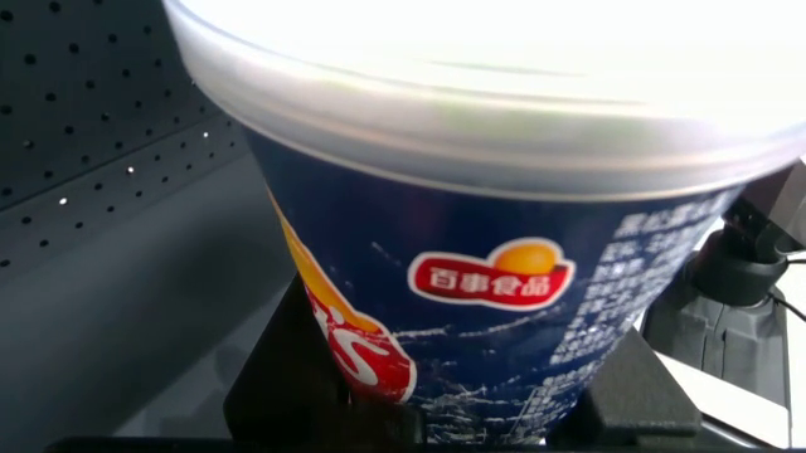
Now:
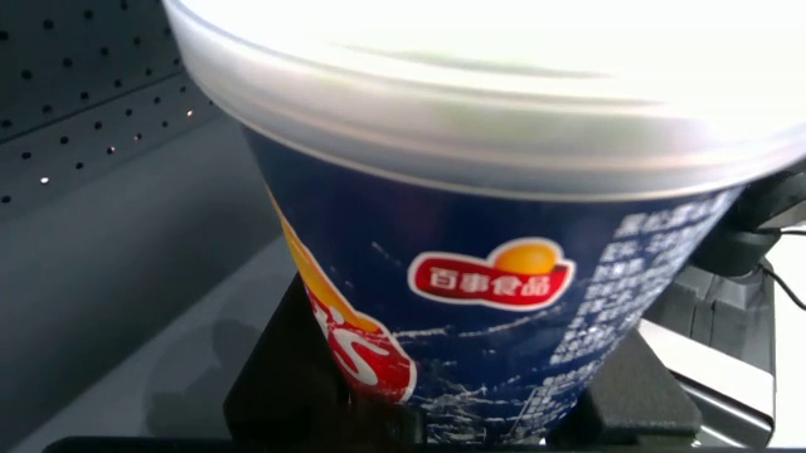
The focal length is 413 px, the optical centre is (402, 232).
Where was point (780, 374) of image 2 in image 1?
[795, 409]
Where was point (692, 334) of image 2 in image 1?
[703, 366]
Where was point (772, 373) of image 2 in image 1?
[787, 407]
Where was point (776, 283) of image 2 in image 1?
[788, 310]
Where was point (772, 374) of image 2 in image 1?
[787, 408]
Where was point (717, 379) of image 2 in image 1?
[728, 412]
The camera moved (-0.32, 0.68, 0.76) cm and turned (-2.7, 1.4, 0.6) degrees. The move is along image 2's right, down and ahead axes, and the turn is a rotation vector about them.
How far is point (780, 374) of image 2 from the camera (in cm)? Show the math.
Match in image 1: (795, 409)
Lens distortion: small
With the camera's turn undone = (795, 409) rotated by (2.7, -1.4, -0.6) degrees = (771, 379)
Disparity in x = 771 - 780 = -9 px, too small to triangulate
Depth ≈ 41.1 cm
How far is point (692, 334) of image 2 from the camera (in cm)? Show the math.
Match in image 1: (703, 366)
Lens distortion: small
With the camera's turn undone = (703, 366) rotated by (2.7, -1.4, -0.6) degrees = (685, 340)
Disparity in x = 685 - 692 = -7 px, too small to triangulate
Depth ≈ 43.6 cm
